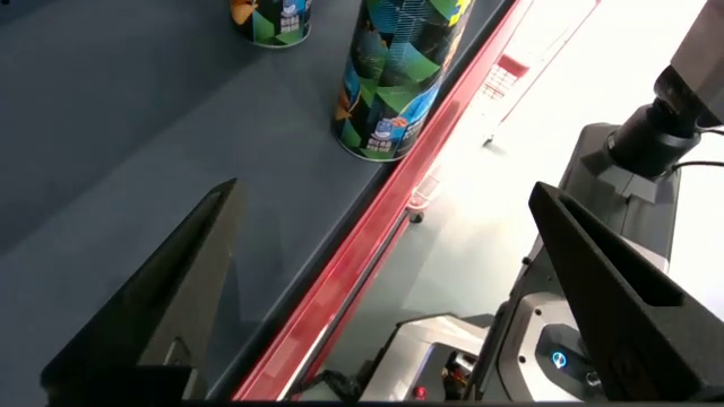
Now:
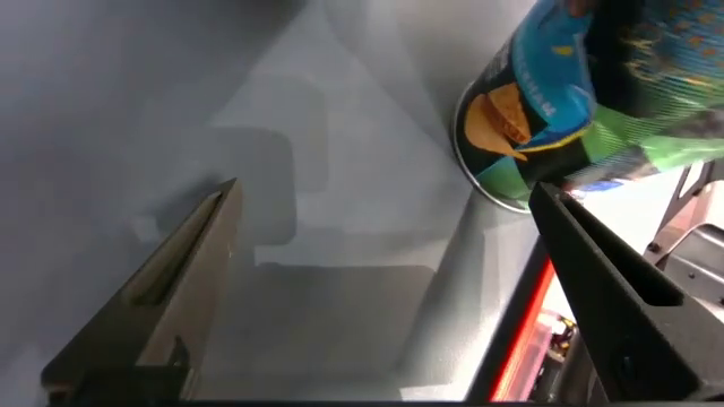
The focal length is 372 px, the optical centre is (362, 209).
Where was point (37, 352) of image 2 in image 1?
[103, 180]
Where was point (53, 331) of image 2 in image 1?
[112, 172]
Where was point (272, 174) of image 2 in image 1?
[242, 116]
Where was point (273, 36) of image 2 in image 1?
[252, 56]
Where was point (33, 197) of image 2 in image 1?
[112, 112]
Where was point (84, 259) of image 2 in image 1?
[134, 142]
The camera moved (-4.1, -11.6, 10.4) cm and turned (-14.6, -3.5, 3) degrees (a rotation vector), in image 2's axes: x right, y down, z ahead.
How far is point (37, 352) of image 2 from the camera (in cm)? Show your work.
In image 1: (103, 180)
Lens distortion: small
With the camera's turn undone = (103, 180) rotated by (14.6, 3.5, -3) degrees = (120, 97)
Parallax in y = 97 − 352 = -255 px
Pixels from centre = 97 − 209 = -112 px
Depth = (focal length × move down − pixels from centre × move ahead) / parallax = (372 × (-11.6) − (-112) × 10.4) / (-255) = (-4315.2 − (-1164.8)) / (-255) = -3150.4 / (-255) = 12.4 cm
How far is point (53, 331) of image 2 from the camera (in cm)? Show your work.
In image 1: (112, 172)
Lens distortion: small
With the camera's turn undone = (112, 172) rotated by (14.6, 3.5, -3) degrees = (127, 88)
Parallax in y = 88 − 331 = -243 px
Pixels from centre = 88 − 209 = -121 px
Depth = (focal length × move down − pixels from centre × move ahead) / parallax = (372 × (-11.6) − (-121) × 10.4) / (-243) = (-4315.2 − (-1258.4)) / (-243) = -3056.8 / (-243) = 12.6 cm
